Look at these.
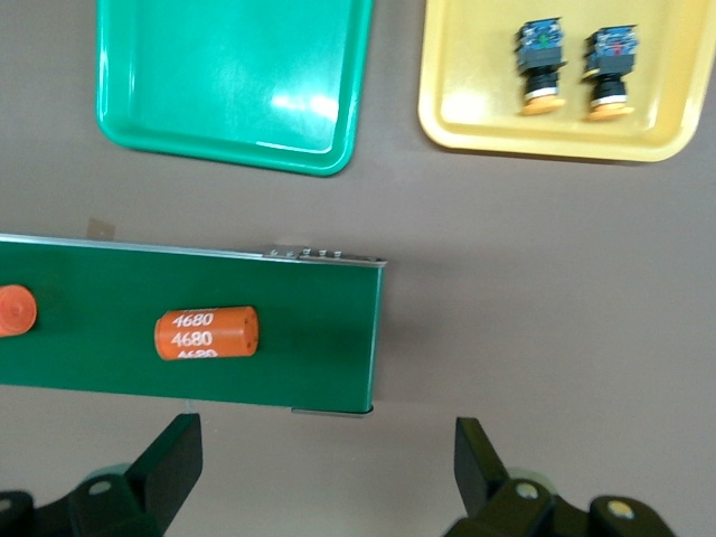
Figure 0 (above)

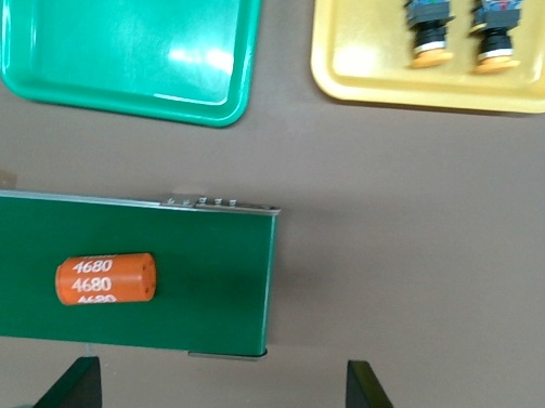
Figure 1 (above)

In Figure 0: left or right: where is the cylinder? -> left
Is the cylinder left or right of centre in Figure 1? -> left
